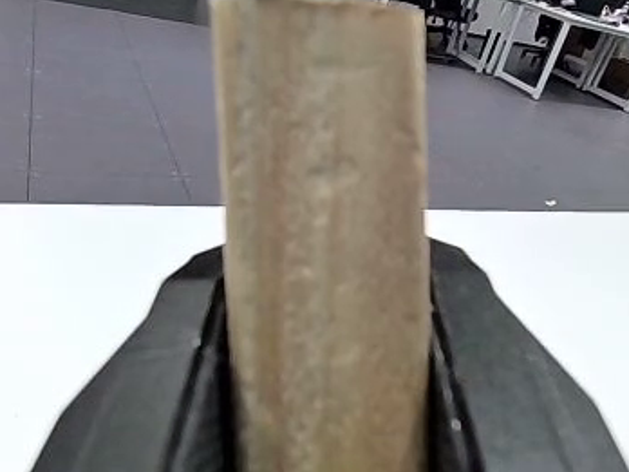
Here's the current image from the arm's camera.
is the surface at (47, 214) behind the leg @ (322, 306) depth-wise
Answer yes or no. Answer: Yes.
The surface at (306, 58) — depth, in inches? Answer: ~2.4in.
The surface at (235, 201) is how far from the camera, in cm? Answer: ~6.4cm.
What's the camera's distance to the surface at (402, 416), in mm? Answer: ~62mm.
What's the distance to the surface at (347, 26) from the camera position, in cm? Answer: ~6.1cm.
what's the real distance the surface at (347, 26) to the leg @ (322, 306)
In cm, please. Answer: ~3.2cm.
